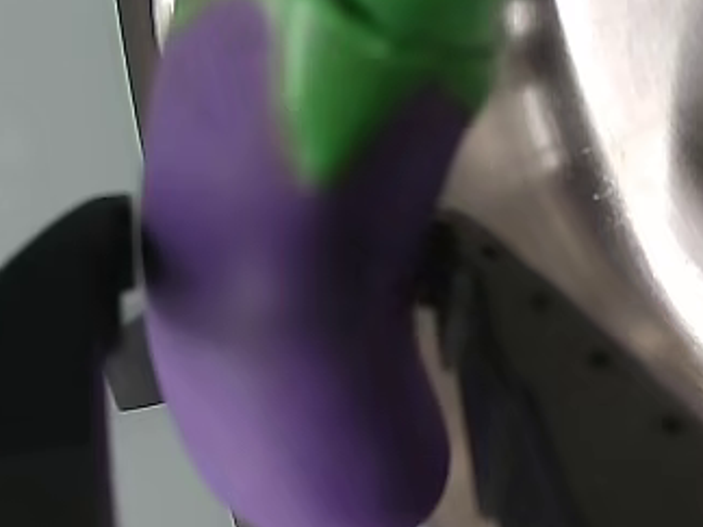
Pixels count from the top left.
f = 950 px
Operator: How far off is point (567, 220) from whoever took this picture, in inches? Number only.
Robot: 8.8
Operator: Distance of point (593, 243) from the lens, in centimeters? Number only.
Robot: 22.1
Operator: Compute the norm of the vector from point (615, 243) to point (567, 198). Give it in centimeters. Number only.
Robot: 1.6
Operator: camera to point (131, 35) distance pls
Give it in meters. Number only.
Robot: 0.394
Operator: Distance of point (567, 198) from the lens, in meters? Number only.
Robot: 0.223
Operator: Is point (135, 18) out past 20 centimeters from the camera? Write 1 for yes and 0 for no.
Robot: 1
